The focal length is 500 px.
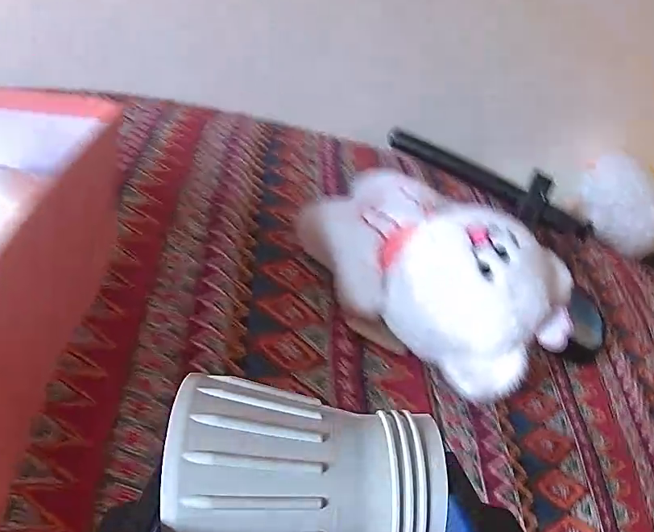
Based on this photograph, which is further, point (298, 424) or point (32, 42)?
point (32, 42)

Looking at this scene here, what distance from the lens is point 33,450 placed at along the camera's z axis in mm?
182

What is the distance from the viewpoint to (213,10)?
0.585 metres

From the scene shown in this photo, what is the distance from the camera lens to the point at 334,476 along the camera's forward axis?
0.099m

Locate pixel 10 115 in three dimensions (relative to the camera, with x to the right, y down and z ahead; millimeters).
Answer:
(-199, -104, 262)

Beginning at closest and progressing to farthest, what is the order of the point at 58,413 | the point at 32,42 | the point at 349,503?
the point at 349,503 < the point at 58,413 < the point at 32,42

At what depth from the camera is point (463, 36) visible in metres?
0.618

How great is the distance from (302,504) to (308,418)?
0.020 m

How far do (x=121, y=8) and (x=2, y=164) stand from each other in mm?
405

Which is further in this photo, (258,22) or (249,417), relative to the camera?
(258,22)

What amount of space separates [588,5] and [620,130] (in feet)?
0.716

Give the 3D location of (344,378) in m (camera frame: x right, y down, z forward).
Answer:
(0.010, 0.063, 0.274)

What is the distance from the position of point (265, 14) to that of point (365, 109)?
194 millimetres

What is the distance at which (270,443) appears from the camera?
0.325ft

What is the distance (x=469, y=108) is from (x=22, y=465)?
690mm

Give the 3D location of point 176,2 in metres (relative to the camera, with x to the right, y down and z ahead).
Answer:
(-0.191, -0.355, 0.573)

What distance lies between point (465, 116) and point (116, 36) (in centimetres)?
50.3

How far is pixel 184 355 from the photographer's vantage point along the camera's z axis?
251 millimetres

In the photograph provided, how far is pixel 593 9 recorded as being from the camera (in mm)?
578

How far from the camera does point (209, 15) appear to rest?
589 millimetres

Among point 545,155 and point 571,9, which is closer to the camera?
point 571,9

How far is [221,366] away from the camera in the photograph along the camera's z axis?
0.254m

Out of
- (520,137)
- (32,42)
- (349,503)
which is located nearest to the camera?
(349,503)
